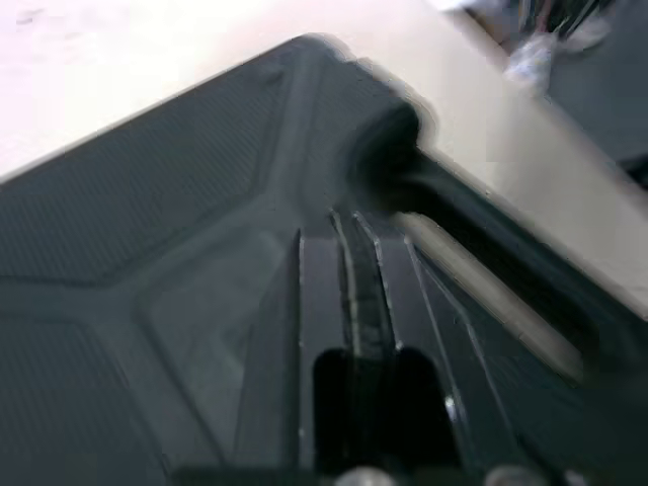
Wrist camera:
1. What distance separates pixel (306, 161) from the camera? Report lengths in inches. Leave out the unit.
5.5
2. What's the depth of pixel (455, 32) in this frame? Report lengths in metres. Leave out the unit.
0.310
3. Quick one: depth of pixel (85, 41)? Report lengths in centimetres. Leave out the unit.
33.6
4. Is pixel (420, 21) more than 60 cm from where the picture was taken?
nope
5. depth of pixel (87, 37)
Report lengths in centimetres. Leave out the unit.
33.8
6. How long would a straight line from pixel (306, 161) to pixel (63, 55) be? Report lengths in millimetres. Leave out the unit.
305
